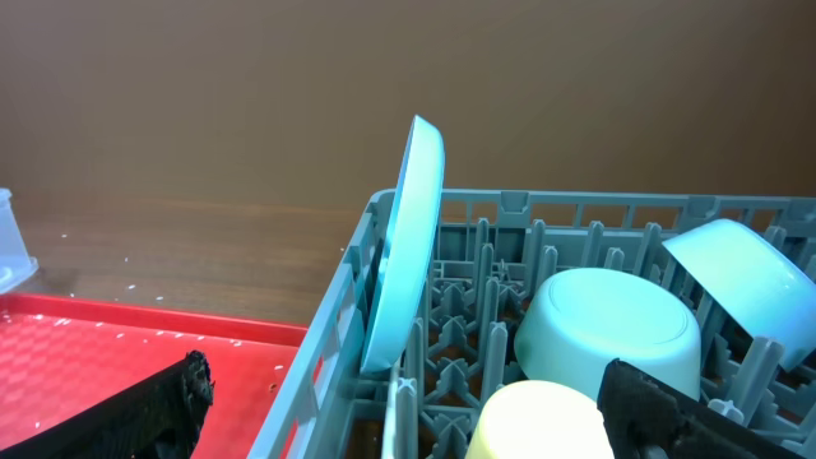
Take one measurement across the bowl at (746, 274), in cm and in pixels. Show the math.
Actual span ≈ 5.0 cm
Opposite edges: (725, 309), (780, 254)
Span in pixels = √((780 - 725)² + (309 - 254)²) = 78 px
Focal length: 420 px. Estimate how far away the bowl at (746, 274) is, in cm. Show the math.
Distance = focal length · actual span / span in pixels = 420 · 5.0 / 78 = 26.9 cm
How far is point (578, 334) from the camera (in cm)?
25.0
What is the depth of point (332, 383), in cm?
25.9
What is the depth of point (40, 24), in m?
0.622
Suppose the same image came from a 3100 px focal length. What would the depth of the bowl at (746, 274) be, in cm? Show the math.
Distance = focal length · actual span / span in pixels = 3100 · 5.0 / 78 = 198.7 cm
